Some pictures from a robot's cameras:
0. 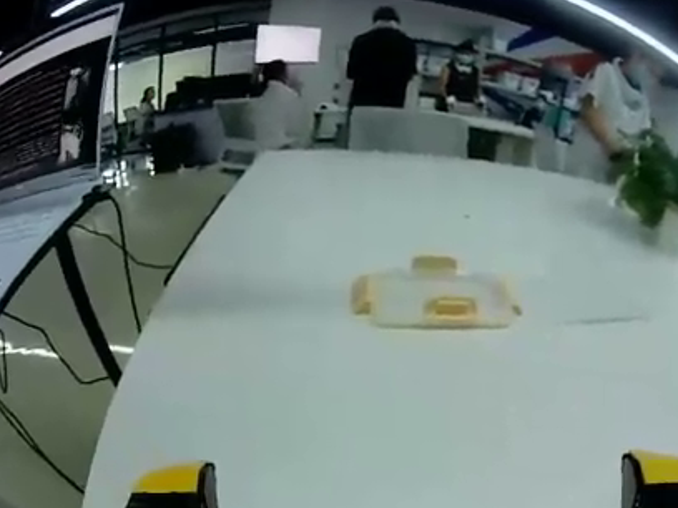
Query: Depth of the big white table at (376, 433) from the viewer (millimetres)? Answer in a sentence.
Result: Along the camera's viewing axis, the big white table at (376, 433) is 257 millimetres out.
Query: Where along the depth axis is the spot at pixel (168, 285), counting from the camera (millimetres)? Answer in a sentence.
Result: The z-distance from the camera to the spot at pixel (168, 285) is 461 millimetres.
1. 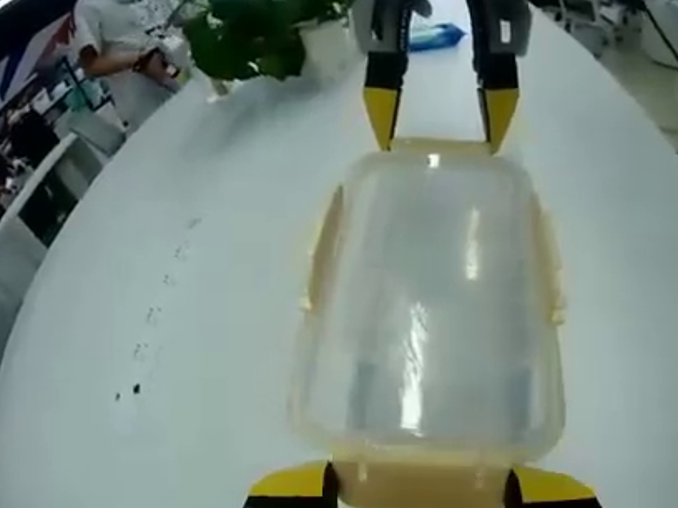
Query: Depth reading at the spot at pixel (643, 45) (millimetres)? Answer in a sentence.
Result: From the look of it, the spot at pixel (643, 45) is 1995 millimetres from the camera.
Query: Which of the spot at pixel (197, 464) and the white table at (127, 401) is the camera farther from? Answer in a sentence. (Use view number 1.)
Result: Depth comparison of the spot at pixel (197, 464) and the white table at (127, 401): the farther is the white table at (127, 401).
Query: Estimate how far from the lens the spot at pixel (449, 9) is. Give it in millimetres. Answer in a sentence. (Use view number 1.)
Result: The distance from the camera to the spot at pixel (449, 9) is 854 millimetres.
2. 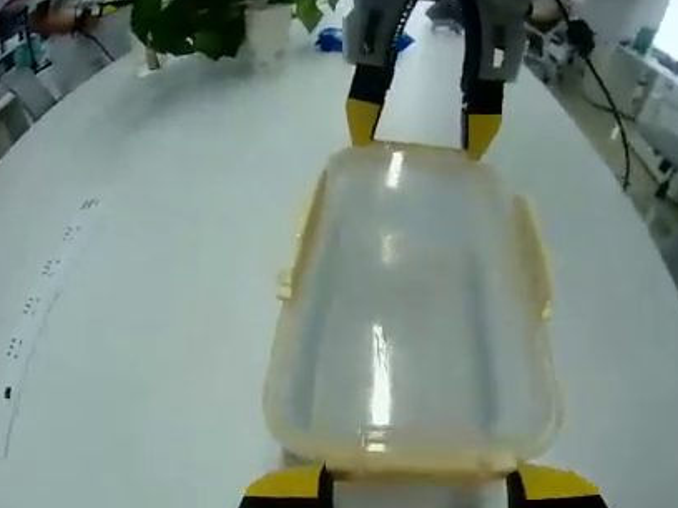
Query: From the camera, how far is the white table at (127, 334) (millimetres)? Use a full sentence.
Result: The distance from the camera to the white table at (127, 334) comes out to 210 millimetres.
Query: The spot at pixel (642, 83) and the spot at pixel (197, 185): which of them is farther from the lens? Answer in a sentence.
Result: For the spot at pixel (642, 83) versus the spot at pixel (197, 185), the deeper object is the spot at pixel (642, 83).
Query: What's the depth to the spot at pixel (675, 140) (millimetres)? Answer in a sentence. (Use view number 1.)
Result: The spot at pixel (675, 140) lies at roughly 1270 millimetres from the camera.
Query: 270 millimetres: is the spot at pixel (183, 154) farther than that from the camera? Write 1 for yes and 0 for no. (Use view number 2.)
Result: 1
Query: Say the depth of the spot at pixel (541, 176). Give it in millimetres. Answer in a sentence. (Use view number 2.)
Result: The spot at pixel (541, 176) is at a depth of 322 millimetres.
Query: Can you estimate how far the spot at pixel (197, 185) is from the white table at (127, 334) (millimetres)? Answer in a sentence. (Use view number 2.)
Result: The estimated distance from the spot at pixel (197, 185) to the white table at (127, 334) is 156 millimetres.
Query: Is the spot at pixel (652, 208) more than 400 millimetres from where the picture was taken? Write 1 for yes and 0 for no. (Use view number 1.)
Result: 0
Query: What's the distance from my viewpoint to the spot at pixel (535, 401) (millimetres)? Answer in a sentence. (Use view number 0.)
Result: The distance between the lens and the spot at pixel (535, 401) is 273 millimetres.
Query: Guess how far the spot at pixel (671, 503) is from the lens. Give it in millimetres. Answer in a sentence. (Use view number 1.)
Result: Along the camera's viewing axis, the spot at pixel (671, 503) is 98 millimetres out.
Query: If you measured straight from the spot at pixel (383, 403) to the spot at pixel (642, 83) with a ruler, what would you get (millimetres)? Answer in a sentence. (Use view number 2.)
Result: distance from the spot at pixel (383, 403) to the spot at pixel (642, 83) is roughly 3806 millimetres
